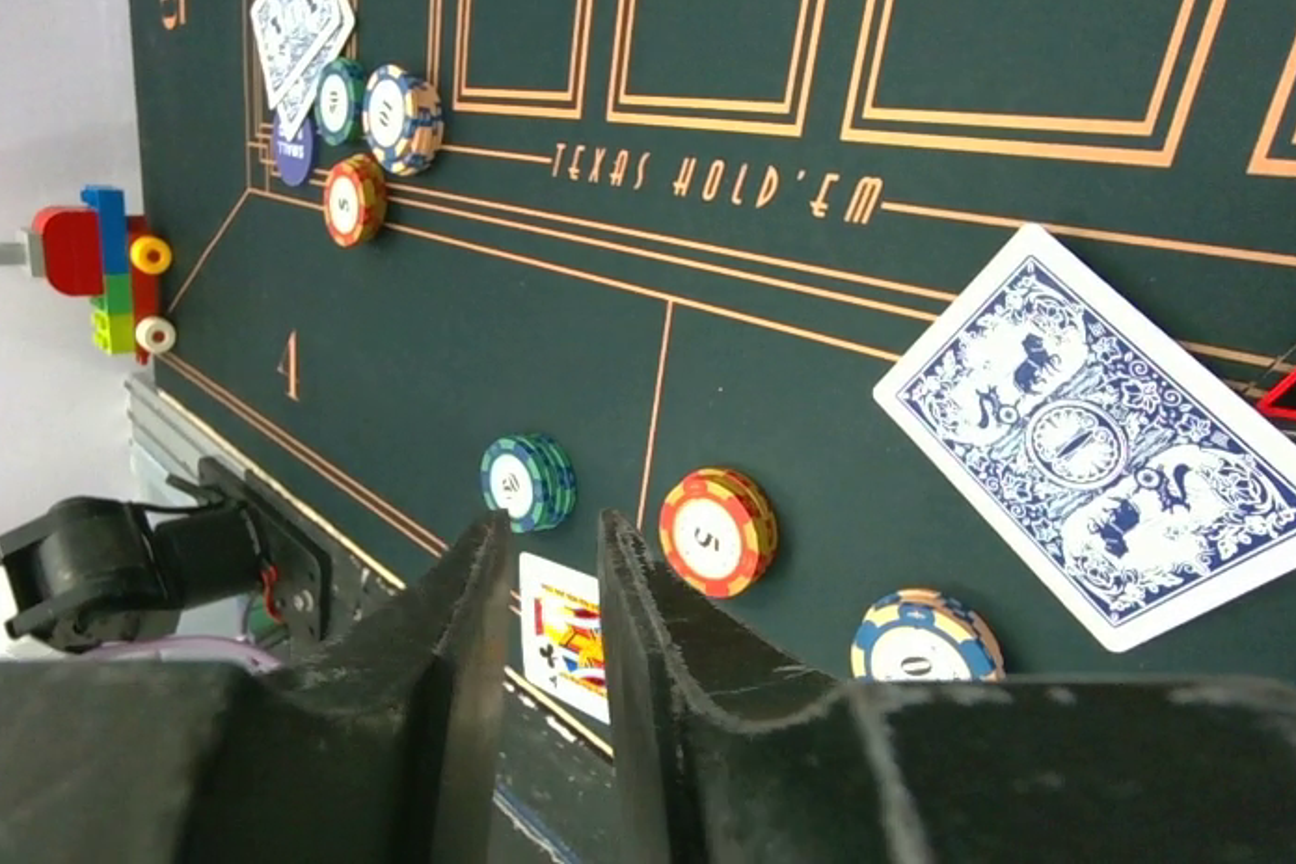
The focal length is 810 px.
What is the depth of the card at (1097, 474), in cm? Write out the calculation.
Physical size ~ 6.2 cm
Edges: (1021, 557), (1198, 364)
Size in pixels = sqrt((1198 - 1021)**2 + (557 - 364)**2) = 262 px
Distance from the camera = focal length * physical size / size in pixels = 810 * 6.2 / 262 = 19.2 cm
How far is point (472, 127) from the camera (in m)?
0.340
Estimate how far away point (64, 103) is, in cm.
65.3
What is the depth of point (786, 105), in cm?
23.4
